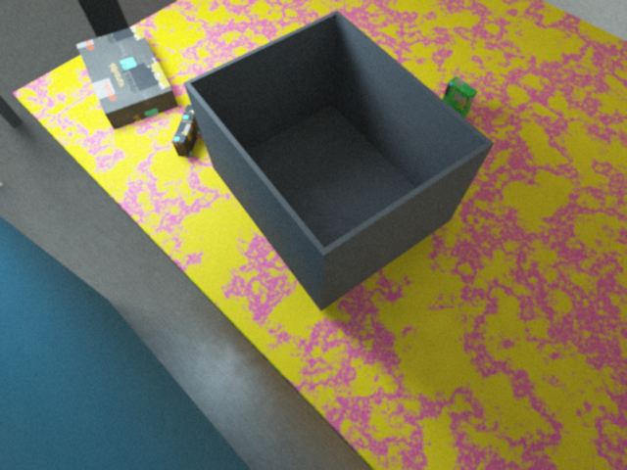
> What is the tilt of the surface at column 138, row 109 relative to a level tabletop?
90 degrees
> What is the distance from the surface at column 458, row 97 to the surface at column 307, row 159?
334 mm
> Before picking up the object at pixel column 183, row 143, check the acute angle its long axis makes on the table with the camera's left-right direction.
80 degrees
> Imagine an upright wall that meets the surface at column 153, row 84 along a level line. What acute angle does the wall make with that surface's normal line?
0 degrees
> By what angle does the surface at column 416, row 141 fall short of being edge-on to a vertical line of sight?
0 degrees
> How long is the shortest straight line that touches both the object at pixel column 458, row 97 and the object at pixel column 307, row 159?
184 mm
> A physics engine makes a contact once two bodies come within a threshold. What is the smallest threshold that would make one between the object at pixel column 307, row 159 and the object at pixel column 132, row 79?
189 mm
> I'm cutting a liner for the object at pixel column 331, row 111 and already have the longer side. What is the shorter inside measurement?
281 mm
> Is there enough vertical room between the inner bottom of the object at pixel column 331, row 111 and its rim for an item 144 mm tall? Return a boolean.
true
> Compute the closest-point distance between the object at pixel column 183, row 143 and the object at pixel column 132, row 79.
52 mm
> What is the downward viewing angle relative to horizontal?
62 degrees
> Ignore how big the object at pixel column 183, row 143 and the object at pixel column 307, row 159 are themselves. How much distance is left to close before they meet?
56 mm
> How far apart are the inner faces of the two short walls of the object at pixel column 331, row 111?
346 mm
